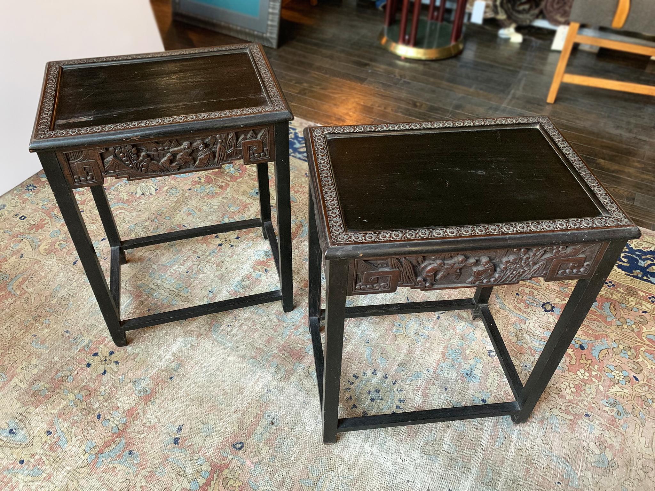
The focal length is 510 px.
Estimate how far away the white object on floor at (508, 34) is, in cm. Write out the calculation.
Edges: (497, 35), (522, 35)
Physical span ≈ 18.2 cm
Apparent span = 522 - 497 = 25 px
Distance = focal length × physical span / apparent span = 510 × 18.2 / 25 = 371.3 cm
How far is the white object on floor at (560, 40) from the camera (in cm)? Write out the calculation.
Edges: (564, 25), (555, 50)
Physical span ≈ 19.2 cm
Apparent span = √((564 - 555)² + (50 - 25)²) = 27 px
Distance = focal length × physical span / apparent span = 510 × 19.2 / 27 = 362.7 cm
